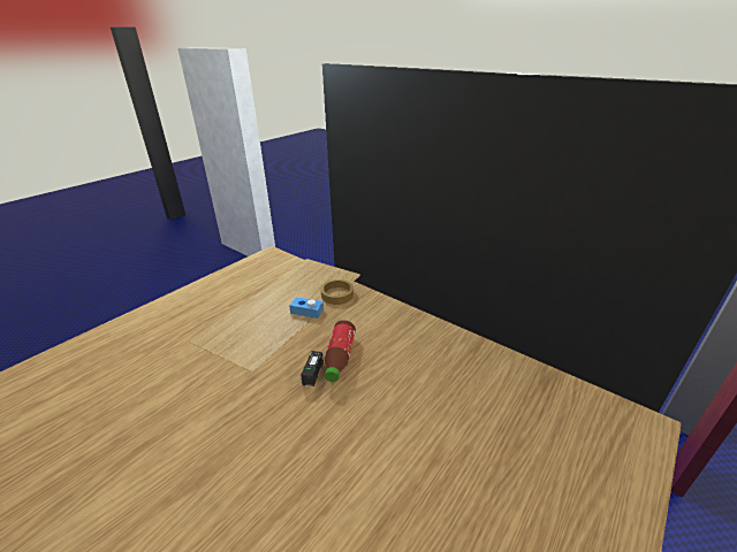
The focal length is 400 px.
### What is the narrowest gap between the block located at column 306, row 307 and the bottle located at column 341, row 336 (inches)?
3.3

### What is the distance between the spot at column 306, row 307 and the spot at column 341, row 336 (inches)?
6.9

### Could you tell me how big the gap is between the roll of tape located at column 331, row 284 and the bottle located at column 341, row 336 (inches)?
5.2

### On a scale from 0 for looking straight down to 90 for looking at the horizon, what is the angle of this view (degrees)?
58

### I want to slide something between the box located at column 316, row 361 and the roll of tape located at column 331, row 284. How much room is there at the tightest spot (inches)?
8.7

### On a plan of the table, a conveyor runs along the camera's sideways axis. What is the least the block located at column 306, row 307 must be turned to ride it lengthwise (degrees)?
16

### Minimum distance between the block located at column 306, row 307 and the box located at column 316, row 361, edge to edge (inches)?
6.2

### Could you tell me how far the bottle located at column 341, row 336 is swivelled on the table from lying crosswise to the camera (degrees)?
83

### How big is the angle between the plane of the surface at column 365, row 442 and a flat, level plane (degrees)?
0

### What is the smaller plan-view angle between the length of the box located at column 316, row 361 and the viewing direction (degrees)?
11

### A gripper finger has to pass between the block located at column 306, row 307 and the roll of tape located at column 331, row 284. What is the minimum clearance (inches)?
1.2

